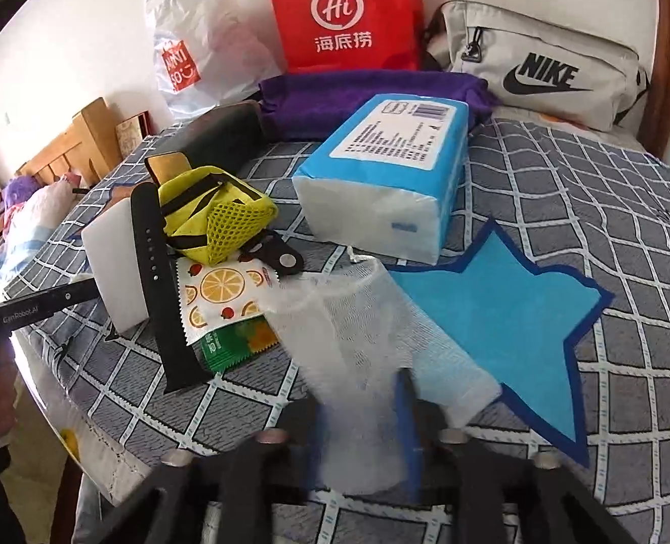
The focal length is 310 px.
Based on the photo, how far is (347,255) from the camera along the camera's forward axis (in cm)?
20.4

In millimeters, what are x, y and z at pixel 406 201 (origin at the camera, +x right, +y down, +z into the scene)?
(37, -38, 160)

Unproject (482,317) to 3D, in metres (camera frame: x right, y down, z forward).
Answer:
(0.079, 0.024, 0.153)

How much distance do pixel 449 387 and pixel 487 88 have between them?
17.46 inches

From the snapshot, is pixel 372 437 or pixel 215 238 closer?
pixel 372 437

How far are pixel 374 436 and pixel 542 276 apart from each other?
0.448ft

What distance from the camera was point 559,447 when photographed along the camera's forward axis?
0.099m

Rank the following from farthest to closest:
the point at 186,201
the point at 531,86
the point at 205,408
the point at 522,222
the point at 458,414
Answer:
the point at 531,86
the point at 186,201
the point at 522,222
the point at 205,408
the point at 458,414

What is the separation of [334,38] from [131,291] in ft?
1.552

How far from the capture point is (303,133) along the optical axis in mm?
327

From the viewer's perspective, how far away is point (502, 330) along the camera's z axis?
0.145m

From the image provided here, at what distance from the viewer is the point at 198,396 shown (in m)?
0.155

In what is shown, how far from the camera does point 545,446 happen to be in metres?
0.101

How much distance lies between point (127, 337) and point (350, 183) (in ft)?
0.628

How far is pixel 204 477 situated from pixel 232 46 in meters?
0.577

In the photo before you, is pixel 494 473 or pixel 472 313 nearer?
pixel 494 473

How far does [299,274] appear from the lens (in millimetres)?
190

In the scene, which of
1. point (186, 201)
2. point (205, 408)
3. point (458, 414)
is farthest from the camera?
point (186, 201)

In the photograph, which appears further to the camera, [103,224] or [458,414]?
[103,224]

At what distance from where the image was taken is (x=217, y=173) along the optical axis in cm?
24.1

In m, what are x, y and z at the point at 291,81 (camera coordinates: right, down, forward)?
(-0.083, -0.338, 0.473)

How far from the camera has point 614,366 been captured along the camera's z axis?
0.369ft

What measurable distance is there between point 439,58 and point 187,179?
1.380ft
